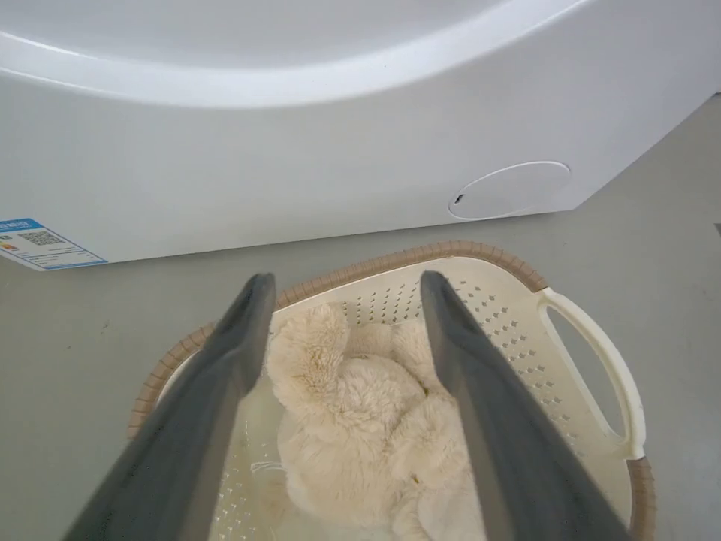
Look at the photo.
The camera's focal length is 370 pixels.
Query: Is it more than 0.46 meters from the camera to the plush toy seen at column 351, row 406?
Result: nope
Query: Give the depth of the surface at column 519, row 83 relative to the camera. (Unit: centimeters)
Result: 22.0 centimeters
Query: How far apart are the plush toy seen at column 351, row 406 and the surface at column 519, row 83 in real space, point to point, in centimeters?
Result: 23.8 centimeters
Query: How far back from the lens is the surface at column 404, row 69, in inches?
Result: 8.1 inches
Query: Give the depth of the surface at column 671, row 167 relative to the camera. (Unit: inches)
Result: 19.5 inches
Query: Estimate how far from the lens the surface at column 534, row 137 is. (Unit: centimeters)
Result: 27.6 centimeters
